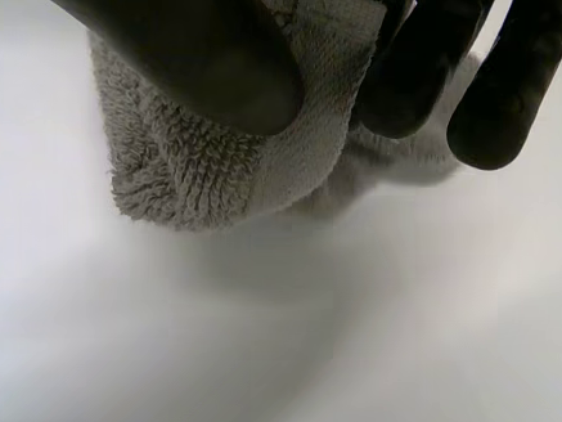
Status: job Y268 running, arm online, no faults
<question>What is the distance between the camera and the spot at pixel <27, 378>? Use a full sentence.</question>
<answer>From where the picture was taken, the spot at pixel <27, 378> is about 24.4 cm away.</answer>
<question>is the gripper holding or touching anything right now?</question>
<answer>Yes, its black fingers are on a grey towel.</answer>
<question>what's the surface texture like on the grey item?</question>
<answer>It has fuzzy looped pile, with a flatter woven band along one edge.</answer>
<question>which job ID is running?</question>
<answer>Y268</answer>
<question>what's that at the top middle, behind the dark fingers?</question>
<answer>a grey terry towel or cloth</answer>
